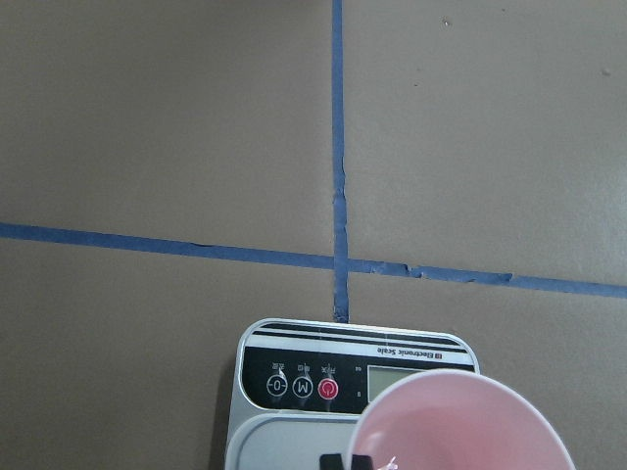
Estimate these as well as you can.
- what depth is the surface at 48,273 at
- Somewhere near 28.3 centimetres.
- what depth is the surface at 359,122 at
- Somewhere near 38.3 centimetres.
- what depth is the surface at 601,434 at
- Somewhere near 30.3 centimetres.
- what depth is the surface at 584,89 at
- Somewhere near 45.6 centimetres.
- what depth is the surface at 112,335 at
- Somewhere near 27.4 centimetres.
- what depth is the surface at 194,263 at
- Somewhere near 30.2 centimetres.
